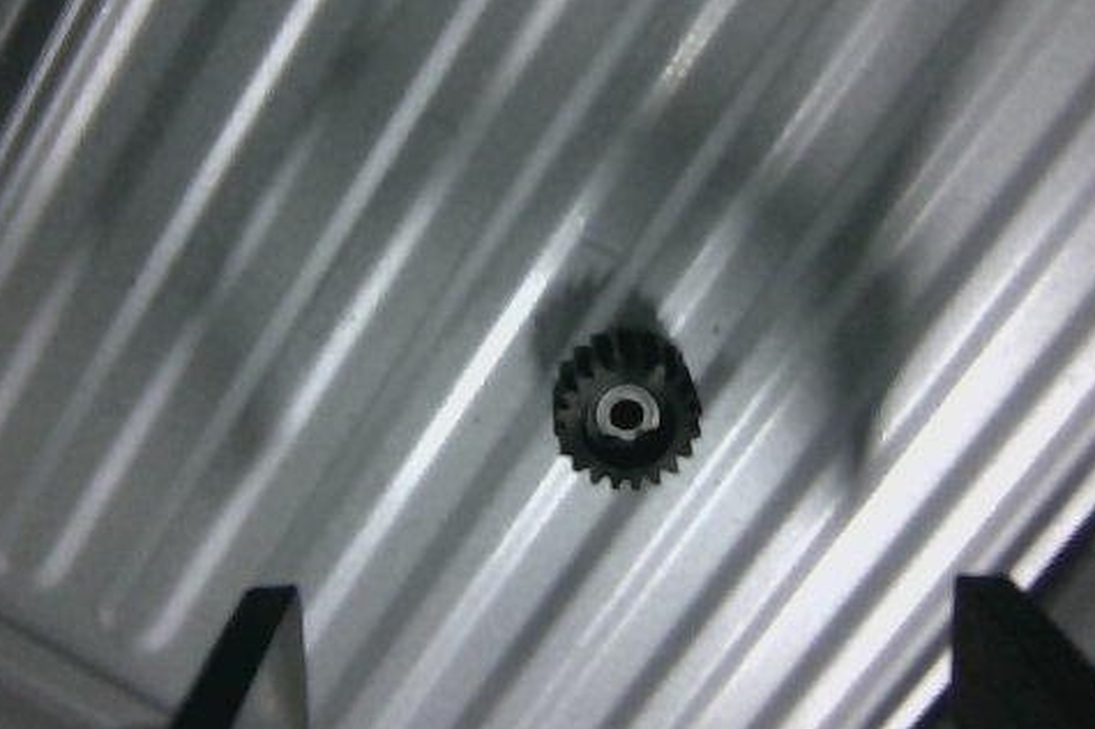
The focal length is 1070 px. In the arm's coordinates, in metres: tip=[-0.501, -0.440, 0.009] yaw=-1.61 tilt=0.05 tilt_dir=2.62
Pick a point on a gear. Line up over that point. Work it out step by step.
Gear: at (625, 404)
Going straight down, the gripper lands at: (618, 580)
Gap right in the picture: about 0.001 m
Gap up in the picture: about 0.032 m
Picture right, in the arm's axes = (cos(yaw), sin(yaw)) = (cos(-1.61), sin(-1.61)) = (-0.039, -0.999)
Picture up, in the arm's axes = (-sin(yaw), cos(yaw)) = (0.999, -0.039)
Move = gap right * picture right + gap up * picture up = 0.001 * (-0.039, -0.999) + 0.032 * (0.999, -0.039) = (0.032, -0.002) m
Goal = tip + move = (-0.501, -0.440) + (0.032, -0.002) = (-0.469, -0.442) m
Distance to move = sqrt(0.032^2 + (-0.002)^2) = 0.032 m
Lined up before moving (within 0.02 m)? 0.032 >= 0.02, so no
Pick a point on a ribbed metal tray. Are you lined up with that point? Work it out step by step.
Ribbed metal tray: at (376, 33)
Going straight down, the gripper lands at: (618, 580)
Gap right in the picture: about -0.033 m
Gap up in the picture: about 0.086 m
Picture right, in the arm's axes = (cos(yaw), sin(yaw)) = (cos(-1.61), sin(-1.61)) = (-0.039, -0.999)
Picture up, in the arm's axes = (-sin(yaw), cos(yaw)) = (0.999, -0.039)
Move = gap right * picture right + gap up * picture up = -0.033 * (-0.039, -0.999) + 0.086 * (0.999, -0.039) = (0.087, 0.030) m
Goal = tip + move = (-0.501, -0.440) + (0.087, 0.030) = (-0.414, -0.410) m
Distance to move = sqrt(0.087^2 + 0.030^2) = 0.092 m
Lined up (within 0.02 m)? 0.092 >= 0.02, so no
